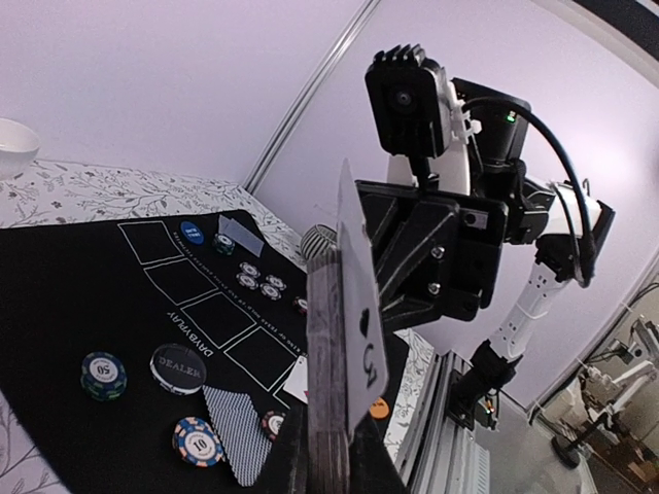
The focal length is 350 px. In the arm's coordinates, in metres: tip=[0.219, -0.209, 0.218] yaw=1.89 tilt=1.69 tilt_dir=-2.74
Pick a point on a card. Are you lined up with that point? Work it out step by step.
Card: at (365, 345)
Going straight down, the gripper lands: below the picture
Error right in the picture: about -0.011 m
Error up in the picture: about -0.009 m (as if seen from straight overhead; perspective puts the point's pixel above the landing spot)
Picture right, in the arm's axes = (cos(yaw), sin(yaw)) = (cos(1.89), sin(1.89)) = (-0.314, 0.949)
Picture up, in the arm's axes = (-sin(yaw), cos(yaw)) = (-0.949, -0.314)
Move = error right * picture right + error up * picture up = -0.011 * (-0.314, 0.949) + (-0.009) * (-0.949, -0.314) = (0.012, -0.008) m
New position = tip + move = (0.219, -0.209) + (0.012, -0.008) = (0.231, -0.217) m
Length of the move = sqrt(0.012^2 + (-0.008)^2) = 0.014 m
Lined up (within 0.02 m)? 0.014 < 0.02, so yes
